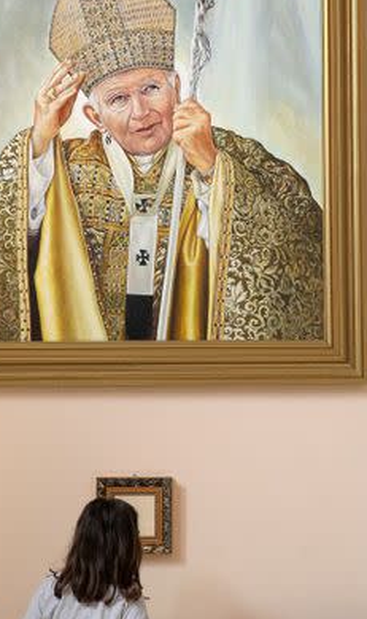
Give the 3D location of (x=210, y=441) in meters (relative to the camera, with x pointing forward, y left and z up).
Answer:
(5.56, -0.10, -0.49)

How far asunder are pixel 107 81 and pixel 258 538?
178cm

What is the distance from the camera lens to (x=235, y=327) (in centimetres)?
559

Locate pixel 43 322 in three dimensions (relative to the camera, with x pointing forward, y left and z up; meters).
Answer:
(5.58, 0.52, -0.05)

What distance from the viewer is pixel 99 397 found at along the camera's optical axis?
5572mm

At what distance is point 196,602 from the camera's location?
5528 millimetres

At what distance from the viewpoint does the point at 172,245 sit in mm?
5615

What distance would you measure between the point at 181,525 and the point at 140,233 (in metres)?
1.09

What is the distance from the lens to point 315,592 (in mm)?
5531

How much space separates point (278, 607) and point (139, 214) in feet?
5.04

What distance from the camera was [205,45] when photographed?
18.6 ft

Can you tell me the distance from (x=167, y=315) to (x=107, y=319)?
0.73 ft

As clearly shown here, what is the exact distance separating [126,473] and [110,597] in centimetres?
69

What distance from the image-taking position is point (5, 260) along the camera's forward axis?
18.4 ft

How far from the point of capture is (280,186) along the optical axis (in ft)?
18.5

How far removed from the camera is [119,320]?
559 cm

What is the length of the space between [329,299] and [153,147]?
866mm

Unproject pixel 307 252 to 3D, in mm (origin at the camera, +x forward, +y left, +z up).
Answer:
(5606, -456, 210)
